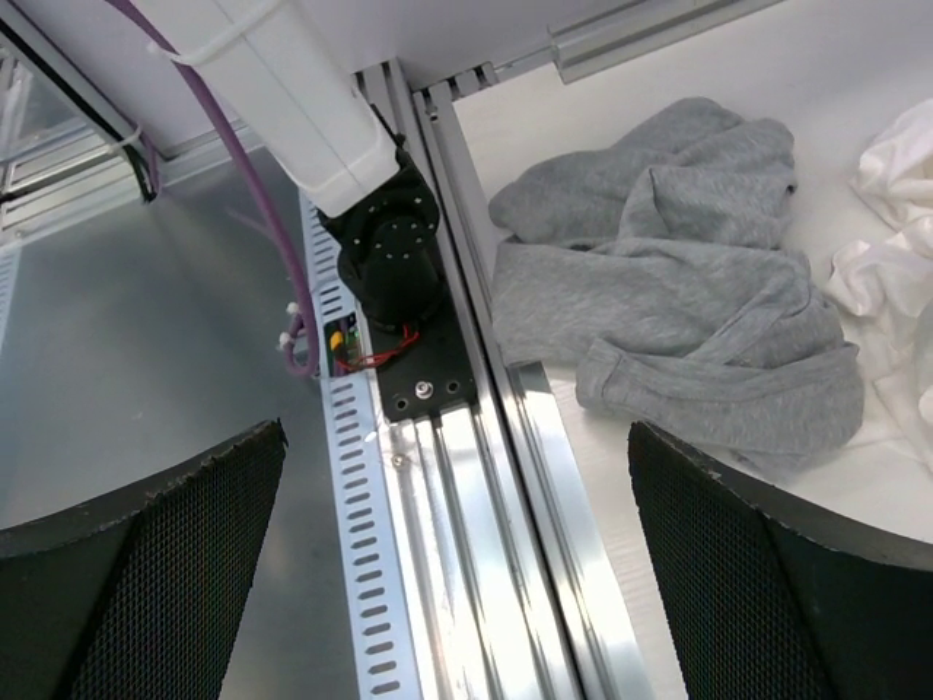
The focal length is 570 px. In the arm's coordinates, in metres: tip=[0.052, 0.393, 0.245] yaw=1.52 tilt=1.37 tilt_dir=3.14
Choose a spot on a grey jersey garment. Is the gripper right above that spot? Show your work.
Grey jersey garment: pixel (646, 276)
Going straight down, the gripper lands at: (554, 563)
Error right in the image ≈ 0.076 m
Error up in the image ≈ 0.158 m
Image right, in the arm's axes = (cos(yaw), sin(yaw)) = (cos(1.52), sin(1.52)) = (0.051, 0.999)
Image up, in the arm's axes = (-sin(yaw), cos(yaw)) = (-0.999, 0.051)
Move = error right * image right + error up * image up = 0.076 * (0.051, 0.999) + 0.158 * (-0.999, 0.051) = (-0.154, 0.084) m
Goal = tip + move = (0.052, 0.393) + (-0.154, 0.084) = (-0.102, 0.477) m
Distance to move = sqrt((-0.154)^2 + 0.084^2) = 0.175 m
Lined up (within 0.02 m)? 0.175 >= 0.02, so no
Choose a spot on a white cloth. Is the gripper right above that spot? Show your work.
White cloth: pixel (879, 283)
Going straight down, the gripper lands at: (554, 563)
Error right in the image ≈ 0.213 m
Error up in the image ≈ 0.148 m
Image right, in the arm's axes = (cos(yaw), sin(yaw)) = (cos(1.52), sin(1.52)) = (0.051, 0.999)
Image up, in the arm's axes = (-sin(yaw), cos(yaw)) = (-0.999, 0.051)
Move = error right * image right + error up * image up = 0.213 * (0.051, 0.999) + 0.148 * (-0.999, 0.051) = (-0.137, 0.220) m
Goal = tip + move = (0.052, 0.393) + (-0.137, 0.220) = (-0.085, 0.613) m
Distance to move = sqrt((-0.137)^2 + 0.220^2) = 0.259 m
Lined up (within 0.02 m)? 0.259 >= 0.02, so no
